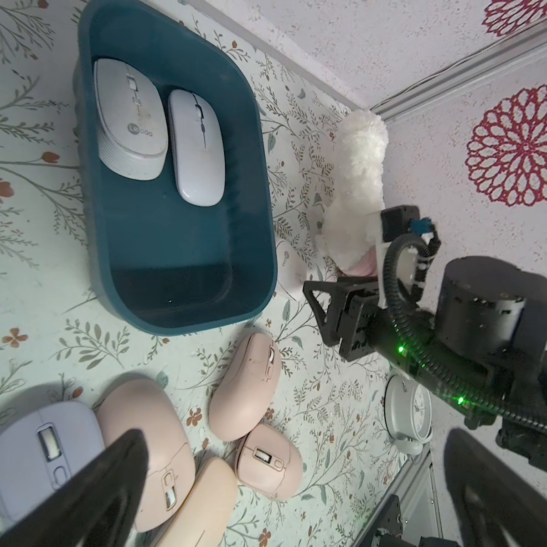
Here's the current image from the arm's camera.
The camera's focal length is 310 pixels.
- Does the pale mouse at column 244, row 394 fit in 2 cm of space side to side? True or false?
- False.
